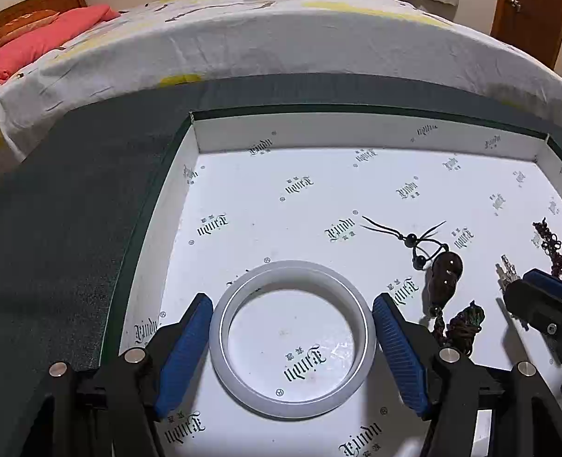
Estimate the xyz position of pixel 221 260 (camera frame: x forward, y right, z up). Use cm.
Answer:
(14.4, -3.1, -1.6)

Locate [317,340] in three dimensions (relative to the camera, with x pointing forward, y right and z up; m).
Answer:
(0.116, 0.015, -0.048)

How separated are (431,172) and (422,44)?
0.945 ft

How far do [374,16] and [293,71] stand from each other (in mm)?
152

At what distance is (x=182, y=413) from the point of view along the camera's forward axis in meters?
0.096

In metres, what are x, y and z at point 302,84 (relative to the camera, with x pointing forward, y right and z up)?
(0.322, 0.025, 0.178)

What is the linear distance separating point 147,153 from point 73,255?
0.104 m

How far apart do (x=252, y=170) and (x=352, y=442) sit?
0.165m

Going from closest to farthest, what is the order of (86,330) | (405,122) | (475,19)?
(86,330) < (405,122) < (475,19)

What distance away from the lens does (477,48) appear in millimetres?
307

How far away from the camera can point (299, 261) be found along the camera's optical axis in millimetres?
132

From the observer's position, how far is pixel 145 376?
0.218ft

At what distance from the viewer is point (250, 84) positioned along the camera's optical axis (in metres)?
0.329

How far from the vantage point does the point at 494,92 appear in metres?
0.343

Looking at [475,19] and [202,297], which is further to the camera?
[475,19]

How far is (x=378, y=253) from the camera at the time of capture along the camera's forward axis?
143 millimetres

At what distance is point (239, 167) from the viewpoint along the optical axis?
0.625 ft

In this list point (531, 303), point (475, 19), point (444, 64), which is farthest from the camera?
point (475, 19)

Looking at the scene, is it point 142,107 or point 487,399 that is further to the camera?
point 142,107

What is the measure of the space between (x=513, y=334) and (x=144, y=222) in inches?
7.73

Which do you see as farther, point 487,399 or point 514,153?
point 514,153

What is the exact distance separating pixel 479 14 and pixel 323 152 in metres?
2.132

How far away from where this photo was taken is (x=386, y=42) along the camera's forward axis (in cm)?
32.9
